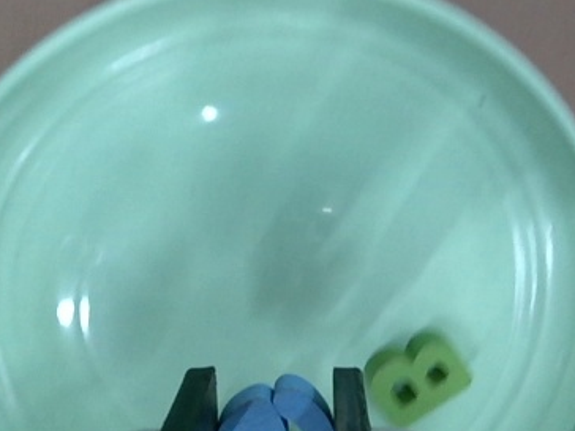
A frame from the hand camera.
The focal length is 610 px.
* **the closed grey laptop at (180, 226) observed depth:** No closed grey laptop in this image
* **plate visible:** YES
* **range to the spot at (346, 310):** 0.20 m
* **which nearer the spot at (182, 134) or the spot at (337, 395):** The spot at (337, 395)
